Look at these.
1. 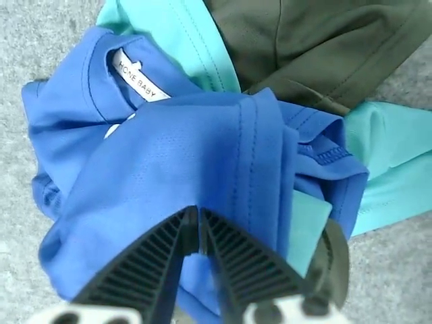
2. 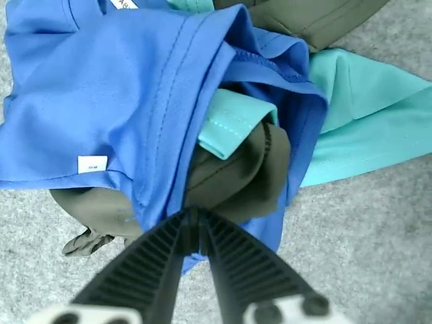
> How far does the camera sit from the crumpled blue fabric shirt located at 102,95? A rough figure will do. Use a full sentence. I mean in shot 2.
Looking through the camera, the crumpled blue fabric shirt located at 102,95 is about 5 inches away.
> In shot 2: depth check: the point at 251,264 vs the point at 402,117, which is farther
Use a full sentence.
Between the point at 251,264 and the point at 402,117, the greater distance from the camera belongs to the point at 402,117.
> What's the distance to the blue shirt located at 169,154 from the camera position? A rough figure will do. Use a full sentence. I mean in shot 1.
The camera's distance to the blue shirt located at 169,154 comes out to 6 inches.
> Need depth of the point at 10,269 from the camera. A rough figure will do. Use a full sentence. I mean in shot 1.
Measured from the camera, the point at 10,269 is 11 inches away.
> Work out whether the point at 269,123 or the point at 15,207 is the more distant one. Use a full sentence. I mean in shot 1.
Comparing the point at 269,123 with the point at 15,207, the object at greater depth is the point at 15,207.
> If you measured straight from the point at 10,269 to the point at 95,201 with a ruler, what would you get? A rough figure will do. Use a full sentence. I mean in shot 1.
A straight line from the point at 10,269 to the point at 95,201 would be 7 inches long.
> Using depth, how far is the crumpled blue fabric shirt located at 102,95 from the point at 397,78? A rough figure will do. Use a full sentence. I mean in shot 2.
distance from the crumpled blue fabric shirt located at 102,95 to the point at 397,78 is roughly 7 inches
